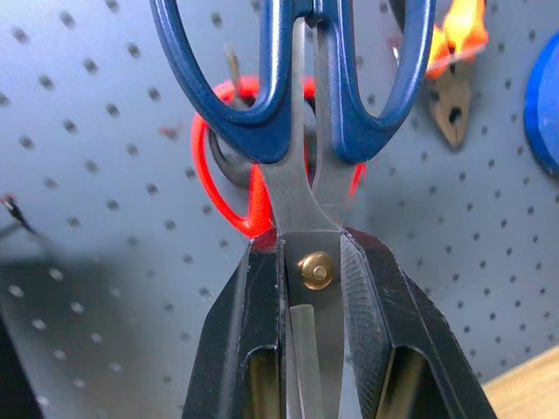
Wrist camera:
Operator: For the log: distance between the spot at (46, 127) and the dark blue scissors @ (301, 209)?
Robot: about 189 millimeters
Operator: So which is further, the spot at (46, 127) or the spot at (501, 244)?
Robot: the spot at (501, 244)
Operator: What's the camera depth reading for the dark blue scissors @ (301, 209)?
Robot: about 93 millimeters
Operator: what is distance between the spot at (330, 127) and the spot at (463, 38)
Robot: about 175 millimeters
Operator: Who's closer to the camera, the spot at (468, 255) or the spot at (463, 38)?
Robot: the spot at (463, 38)
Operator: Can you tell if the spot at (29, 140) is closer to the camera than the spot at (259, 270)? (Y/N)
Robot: N
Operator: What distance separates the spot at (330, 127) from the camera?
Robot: about 93 millimeters
